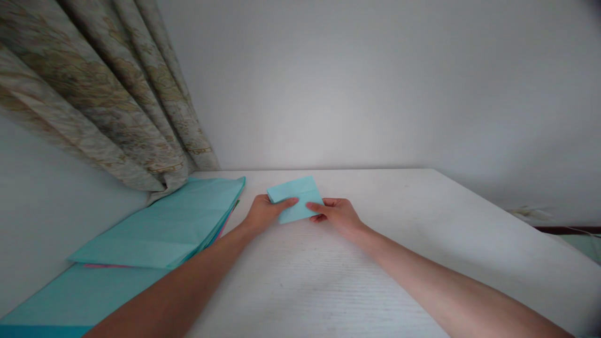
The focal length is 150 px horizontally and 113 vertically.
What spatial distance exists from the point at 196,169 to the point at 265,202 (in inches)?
16.72

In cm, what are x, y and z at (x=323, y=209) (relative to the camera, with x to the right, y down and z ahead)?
(5.4, 12.1, 29.5)

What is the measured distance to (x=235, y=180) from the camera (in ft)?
1.55

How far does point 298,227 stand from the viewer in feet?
1.03

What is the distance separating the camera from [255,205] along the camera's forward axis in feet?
0.95

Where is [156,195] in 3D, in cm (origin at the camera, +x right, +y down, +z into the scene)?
(-37.4, 10.9, 38.8)

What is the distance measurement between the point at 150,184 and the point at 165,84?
0.29 metres

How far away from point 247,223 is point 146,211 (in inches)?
11.80

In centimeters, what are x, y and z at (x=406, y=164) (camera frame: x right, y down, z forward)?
(40.7, -0.1, 53.5)

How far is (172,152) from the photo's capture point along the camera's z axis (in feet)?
1.09

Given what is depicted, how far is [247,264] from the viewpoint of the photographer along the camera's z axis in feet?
0.83

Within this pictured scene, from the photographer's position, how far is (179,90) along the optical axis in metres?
0.35

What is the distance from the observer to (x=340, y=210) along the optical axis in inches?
10.96

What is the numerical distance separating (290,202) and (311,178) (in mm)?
83

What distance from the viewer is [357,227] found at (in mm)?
254

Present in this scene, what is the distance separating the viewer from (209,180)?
0.48 meters
